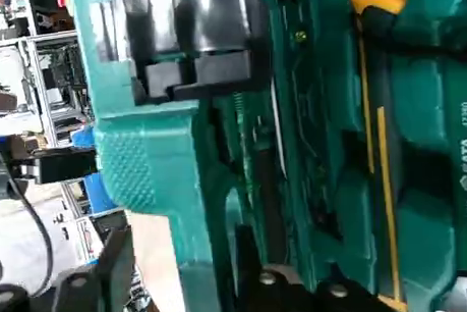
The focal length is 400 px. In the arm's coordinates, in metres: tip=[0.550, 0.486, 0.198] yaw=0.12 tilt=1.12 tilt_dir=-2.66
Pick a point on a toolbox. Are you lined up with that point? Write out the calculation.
Toolbox: pixel (318, 88)
Where the gripper would land, going straight down: (450, 138)
Error right in the image ≈ -0.111 m
Error up in the image ≈ -0.011 m (measured parallel to the ground, though from here the point appears above the landing spot)
Image right, in the arm's axes = (cos(yaw), sin(yaw)) = (cos(0.12), sin(0.12)) = (0.993, 0.120)
Image up, in the arm's axes = (-sin(yaw), cos(yaw)) = (-0.120, 0.993)
Move = error right · image right + error up · image up = -0.111 · (0.993, 0.120) + (-0.011) · (-0.120, 0.993) = (-0.109, -0.024) m
Goal = tip + move = (0.550, 0.486) + (-0.109, -0.024) = (0.441, 0.462) m
Length of the move = √((-0.109)² + (-0.024)²) = 0.112 m
Lined up (within 0.02 m)? 0.112 ≥ 0.02, so no
